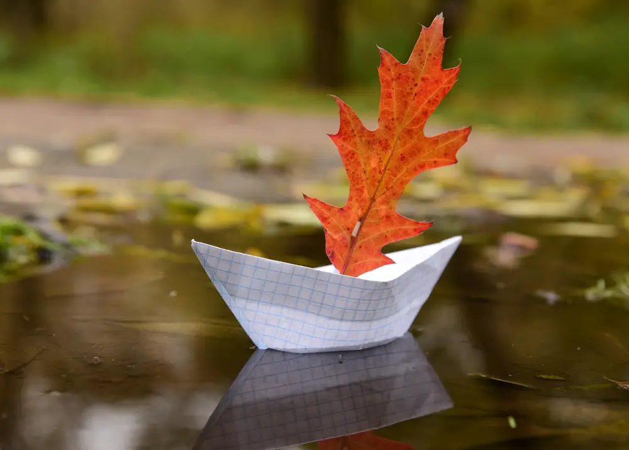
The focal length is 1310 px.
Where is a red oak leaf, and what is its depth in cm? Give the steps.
Location: (389, 156)
Edges: (343, 273), (441, 16)
Span in the image = √((441 − 343)² + (273 − 16)²) = 275 px
Actual span ≈ 11.7 cm
Depth = focal length × actual span ÷ span in the image = 1310 × 11.7 ÷ 275 = 55.7 cm
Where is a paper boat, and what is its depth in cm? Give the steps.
Location: (324, 296)
Edges: (224, 298), (429, 293)
Span in the image = √((429 − 224)² + (298 − 293)²) = 205 px
Actual span ≈ 8.8 cm
Depth = focal length × actual span ÷ span in the image = 1310 × 8.8 ÷ 205 = 56.2 cm
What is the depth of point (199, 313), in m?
0.63
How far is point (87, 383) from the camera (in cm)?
53.7
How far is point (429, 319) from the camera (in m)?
0.64
